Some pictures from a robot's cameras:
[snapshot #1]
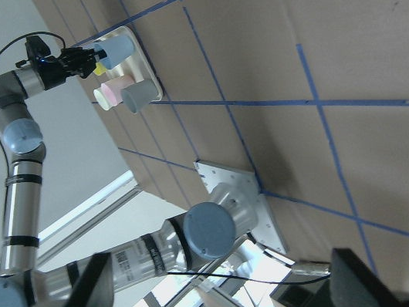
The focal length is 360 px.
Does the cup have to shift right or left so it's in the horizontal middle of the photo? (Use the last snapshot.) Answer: right
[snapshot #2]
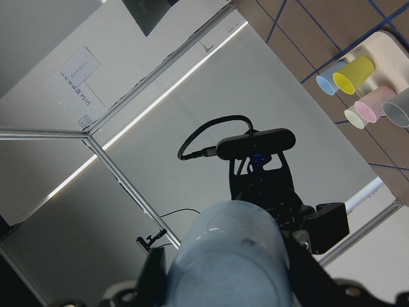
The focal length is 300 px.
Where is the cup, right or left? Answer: right
